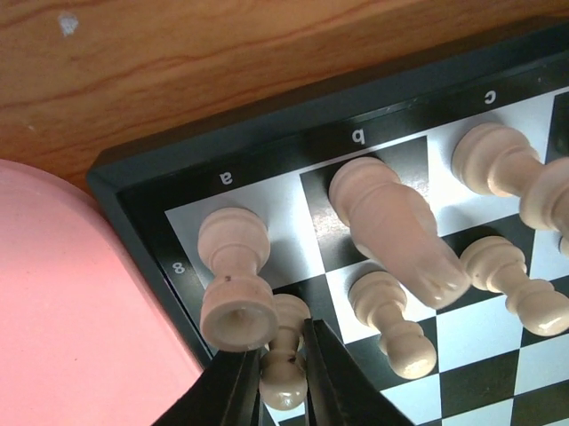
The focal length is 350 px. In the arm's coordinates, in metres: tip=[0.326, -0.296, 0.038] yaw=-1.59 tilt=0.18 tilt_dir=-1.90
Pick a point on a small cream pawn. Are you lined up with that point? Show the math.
Small cream pawn: pixel (378, 299)
Where the gripper would land: (283, 339)
Gap right in the picture ≈ 0.027 m
Gap up in the picture ≈ 0.011 m
Picture right, in the arm's axes = (cos(yaw), sin(yaw)) = (cos(-1.59), sin(-1.59)) = (-0.019, -1.000)
Picture up, in the arm's axes = (-sin(yaw), cos(yaw)) = (1.000, -0.019)
Move = gap right × picture right + gap up × picture up = 0.027 × (-0.019, -1.000) + 0.011 × (1.000, -0.019) = (0.010, -0.027) m
New position = tip + move = (0.326, -0.296) + (0.010, -0.027) = (0.336, -0.323) m
Length of the move = √(0.010² + (-0.027)²) = 0.029 m
Lined up (within 0.02 m)? 0.029 ≥ 0.02, so no
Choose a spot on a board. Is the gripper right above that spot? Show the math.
Board: pixel (499, 374)
Where the gripper would land: (283, 339)
Gap right in the picture ≈ 0.088 m
Gap up in the picture ≈ -0.044 m
Picture right, in the arm's axes = (cos(yaw), sin(yaw)) = (cos(-1.59), sin(-1.59)) = (-0.019, -1.000)
Picture up, in the arm's axes = (-sin(yaw), cos(yaw)) = (1.000, -0.019)
Move = gap right × picture right + gap up × picture up = 0.088 × (-0.019, -1.000) + (-0.044) × (1.000, -0.019) = (-0.046, -0.087) m
New position = tip + move = (0.326, -0.296) + (-0.046, -0.087) = (0.280, -0.383) m
Length of the move = √((-0.046)² + (-0.087)²) = 0.098 m
Lined up (within 0.02 m)? 0.098 ≥ 0.02, so no
